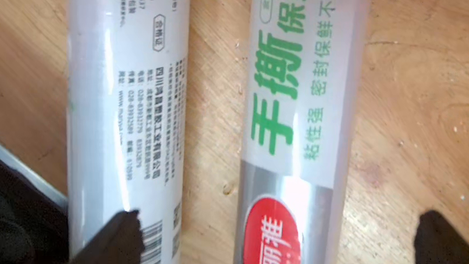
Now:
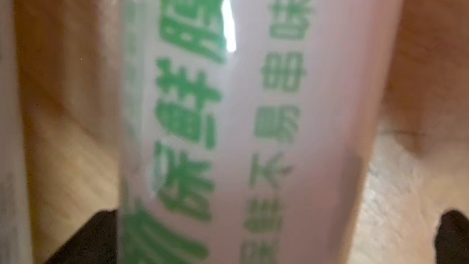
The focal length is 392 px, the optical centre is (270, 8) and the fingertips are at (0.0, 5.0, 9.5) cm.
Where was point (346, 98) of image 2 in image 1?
out of view
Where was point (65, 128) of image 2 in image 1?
[200, 46]
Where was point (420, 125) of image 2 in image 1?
[395, 37]
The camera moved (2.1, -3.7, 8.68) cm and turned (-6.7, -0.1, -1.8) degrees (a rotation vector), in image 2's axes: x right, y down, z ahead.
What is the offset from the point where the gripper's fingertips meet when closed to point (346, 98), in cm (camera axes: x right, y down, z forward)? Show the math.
In image 1: out of view, so can't triangulate
Depth ≈ 5.6 cm
Right of the camera = (x − centre x) × depth ÷ focal length = (346 − 270) × 5.6 ÷ 392 = 1.1 cm
Down from the camera = (y − centre y) × depth ÷ focal length = (98 − 8) × 5.6 ÷ 392 = 1.3 cm
From the fingertips = (right, down, depth) − fingertips = (1.1, 1.3, 5.6) − (0.0, 5.0, 9.5) = (1.1, -3.7, -3.9) cm
Is that point where the fingertips would close? no
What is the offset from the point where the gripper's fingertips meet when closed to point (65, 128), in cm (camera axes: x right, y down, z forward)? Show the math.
In image 1: (200, 46)
Lens distortion: small
With the camera's turn undone = (200, 46) rotated by (6.7, 0.1, 1.8) degrees = (201, -2)
Shift in x = 201 − 65 = 136 px
Pixels from centre = 201 − 270 = -69 px
Depth = (focal length × move right − pixels from centre × move ahead) ÷ shift = (392 × 2.1 − (-69) × 8.68) ÷ 136 = (823.2 − (-598.92)) ÷ 136 = 1422.12 ÷ 136 = 10.5 cm
Right of the camera ≈ -5.6 cm
Down from the camera ≈ 3.0 cm
From the fingertips = (right, down, depth) − fingertips = (-5.6, 3.0, 10.5) − (0.0, 5.0, 9.5) = (-5.6, -2.0, 1.0) cm
Is that point where the fingertips would close? no
